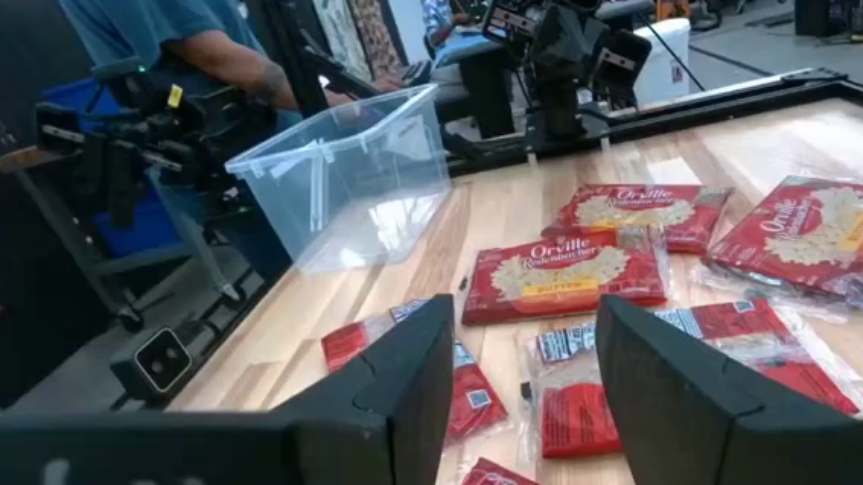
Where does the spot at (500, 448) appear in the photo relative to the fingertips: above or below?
below
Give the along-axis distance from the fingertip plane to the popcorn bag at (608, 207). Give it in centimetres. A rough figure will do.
39 centimetres
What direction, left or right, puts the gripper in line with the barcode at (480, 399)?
left
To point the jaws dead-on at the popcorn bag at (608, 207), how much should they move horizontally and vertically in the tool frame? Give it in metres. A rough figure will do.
right 0.12 metres, down 0.10 metres
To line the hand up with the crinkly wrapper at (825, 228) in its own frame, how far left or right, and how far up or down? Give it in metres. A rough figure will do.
right 0.26 metres, down 0.07 metres
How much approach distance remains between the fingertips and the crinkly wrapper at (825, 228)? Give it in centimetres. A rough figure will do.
26 centimetres
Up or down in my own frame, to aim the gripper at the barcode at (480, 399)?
down
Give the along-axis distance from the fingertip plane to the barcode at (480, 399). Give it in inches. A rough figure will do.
6 inches
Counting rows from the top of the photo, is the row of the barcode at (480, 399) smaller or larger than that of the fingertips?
larger
